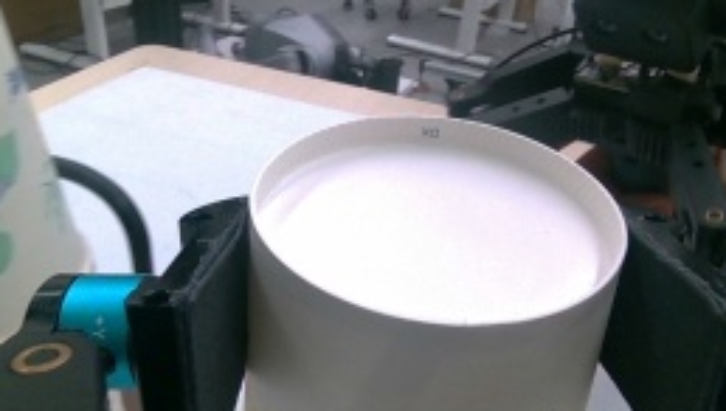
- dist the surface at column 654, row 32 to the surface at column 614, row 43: 1.4 cm.
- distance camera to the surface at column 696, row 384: 7.5 cm.
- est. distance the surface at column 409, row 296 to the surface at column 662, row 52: 16.6 cm.
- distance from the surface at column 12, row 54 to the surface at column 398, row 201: 11.4 cm.
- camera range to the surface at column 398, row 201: 9.8 cm.
